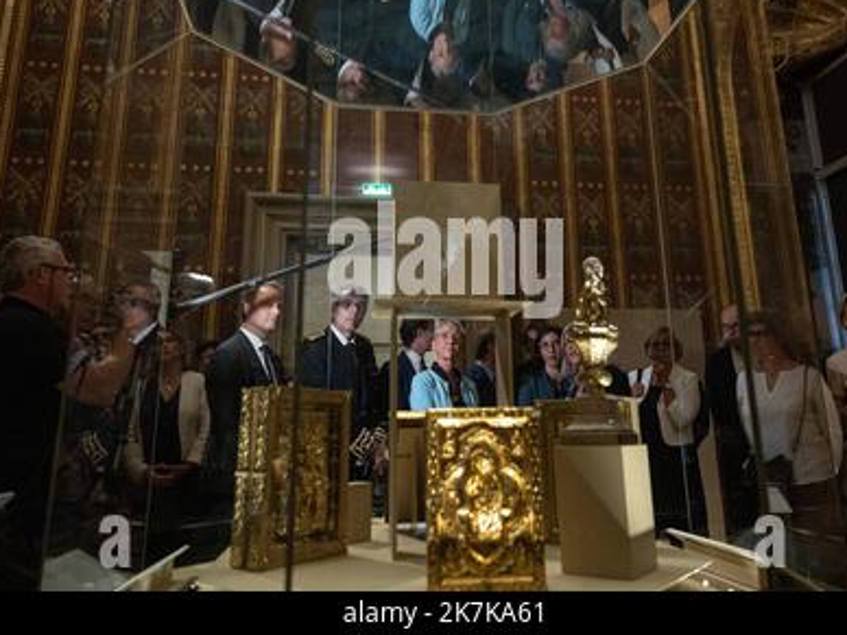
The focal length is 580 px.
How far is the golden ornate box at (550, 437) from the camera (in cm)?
134.5
